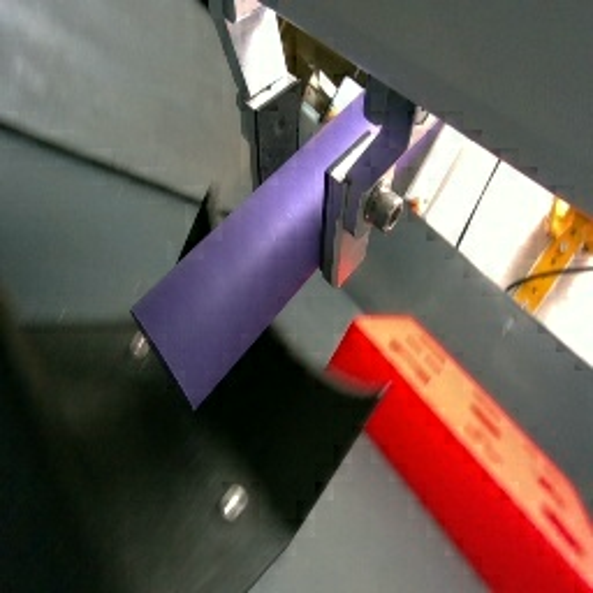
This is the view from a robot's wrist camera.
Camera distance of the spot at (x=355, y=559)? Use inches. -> 8 inches
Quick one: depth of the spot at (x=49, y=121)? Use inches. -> 11 inches
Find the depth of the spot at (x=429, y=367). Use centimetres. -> 36 centimetres
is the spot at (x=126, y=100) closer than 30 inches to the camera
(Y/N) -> Y
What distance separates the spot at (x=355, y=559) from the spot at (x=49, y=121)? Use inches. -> 13 inches
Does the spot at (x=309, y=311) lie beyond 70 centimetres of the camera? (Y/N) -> N
